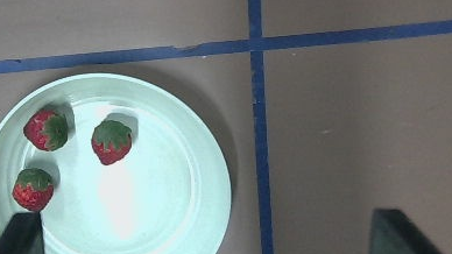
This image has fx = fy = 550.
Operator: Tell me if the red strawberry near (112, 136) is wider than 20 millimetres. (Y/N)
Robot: Y
